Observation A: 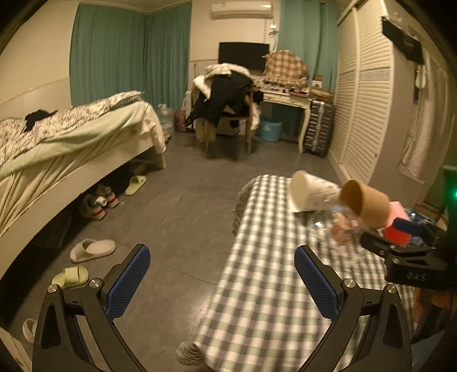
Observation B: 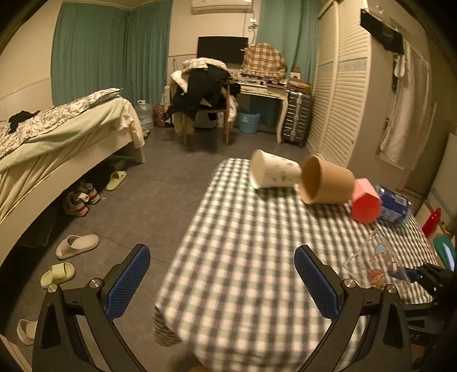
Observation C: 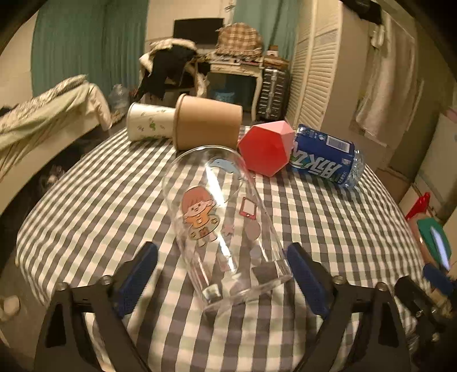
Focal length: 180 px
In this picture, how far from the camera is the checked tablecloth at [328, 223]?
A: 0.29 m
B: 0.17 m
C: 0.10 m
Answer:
B
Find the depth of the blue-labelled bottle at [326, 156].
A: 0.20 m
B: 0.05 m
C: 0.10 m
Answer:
A
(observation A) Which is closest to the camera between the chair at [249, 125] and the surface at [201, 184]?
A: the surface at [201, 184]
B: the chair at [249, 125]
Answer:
A
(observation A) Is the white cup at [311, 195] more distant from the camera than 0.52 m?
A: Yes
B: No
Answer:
B
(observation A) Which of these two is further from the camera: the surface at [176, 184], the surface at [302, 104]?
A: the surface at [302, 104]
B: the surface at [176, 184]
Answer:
A
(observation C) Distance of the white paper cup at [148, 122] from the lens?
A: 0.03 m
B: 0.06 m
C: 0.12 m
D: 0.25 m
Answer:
D
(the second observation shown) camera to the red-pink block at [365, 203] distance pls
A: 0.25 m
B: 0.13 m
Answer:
A
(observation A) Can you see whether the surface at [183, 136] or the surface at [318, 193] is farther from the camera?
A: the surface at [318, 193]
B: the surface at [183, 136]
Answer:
B
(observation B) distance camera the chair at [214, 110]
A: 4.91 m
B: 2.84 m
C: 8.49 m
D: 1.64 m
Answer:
D
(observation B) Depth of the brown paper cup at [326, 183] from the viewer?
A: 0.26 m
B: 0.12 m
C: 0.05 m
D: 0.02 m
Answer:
A
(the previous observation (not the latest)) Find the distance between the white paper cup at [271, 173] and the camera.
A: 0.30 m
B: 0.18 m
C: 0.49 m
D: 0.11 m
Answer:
A
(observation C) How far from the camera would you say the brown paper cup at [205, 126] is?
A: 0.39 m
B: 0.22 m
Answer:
B
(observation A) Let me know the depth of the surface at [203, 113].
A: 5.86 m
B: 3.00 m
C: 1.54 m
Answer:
C
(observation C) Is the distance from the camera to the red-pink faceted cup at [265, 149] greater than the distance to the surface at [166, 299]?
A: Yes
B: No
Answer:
A
